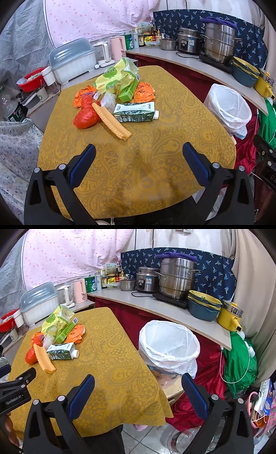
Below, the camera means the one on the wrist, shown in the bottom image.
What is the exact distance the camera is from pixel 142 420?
0.847 ft

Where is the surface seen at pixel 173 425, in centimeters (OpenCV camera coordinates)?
(30.4, 71.0, 72.1)

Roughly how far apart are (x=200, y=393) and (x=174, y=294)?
0.74m

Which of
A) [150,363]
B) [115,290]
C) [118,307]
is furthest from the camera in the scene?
[115,290]

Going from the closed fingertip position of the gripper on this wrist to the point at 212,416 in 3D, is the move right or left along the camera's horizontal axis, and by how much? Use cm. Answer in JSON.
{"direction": "right", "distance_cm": 4.6}

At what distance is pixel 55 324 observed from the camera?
33.8 cm

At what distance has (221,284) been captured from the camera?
57.3 centimetres

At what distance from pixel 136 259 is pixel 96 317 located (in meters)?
1.02

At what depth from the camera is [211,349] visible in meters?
0.55

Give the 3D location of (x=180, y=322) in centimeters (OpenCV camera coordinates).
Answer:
(20.9, -12.0, 50.7)

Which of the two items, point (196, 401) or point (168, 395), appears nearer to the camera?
point (196, 401)

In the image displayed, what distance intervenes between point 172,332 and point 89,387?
0.49 m

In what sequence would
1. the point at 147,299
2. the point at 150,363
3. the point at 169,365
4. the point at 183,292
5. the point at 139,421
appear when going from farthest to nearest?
the point at 147,299 → the point at 183,292 → the point at 150,363 → the point at 169,365 → the point at 139,421

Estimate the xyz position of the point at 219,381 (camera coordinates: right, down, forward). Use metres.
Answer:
(0.535, 0.239, 0.531)

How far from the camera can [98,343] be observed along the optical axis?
394 mm

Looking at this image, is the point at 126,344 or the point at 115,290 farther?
the point at 115,290

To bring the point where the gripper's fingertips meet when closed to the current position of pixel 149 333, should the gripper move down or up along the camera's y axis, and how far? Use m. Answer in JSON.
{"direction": "up", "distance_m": 0.090}

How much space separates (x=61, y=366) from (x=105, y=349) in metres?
0.17

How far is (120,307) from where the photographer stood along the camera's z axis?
0.86 metres

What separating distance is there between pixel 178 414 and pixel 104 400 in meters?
0.78

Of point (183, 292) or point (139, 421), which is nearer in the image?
point (139, 421)

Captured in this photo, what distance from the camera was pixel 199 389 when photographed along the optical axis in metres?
0.07

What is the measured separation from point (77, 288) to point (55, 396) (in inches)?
38.92

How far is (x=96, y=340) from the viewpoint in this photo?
406 mm

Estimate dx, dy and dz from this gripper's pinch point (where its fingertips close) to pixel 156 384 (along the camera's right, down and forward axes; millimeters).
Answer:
(47, 71, 154)

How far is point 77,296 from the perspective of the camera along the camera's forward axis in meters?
0.86

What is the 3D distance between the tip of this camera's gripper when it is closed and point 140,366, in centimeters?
19.7
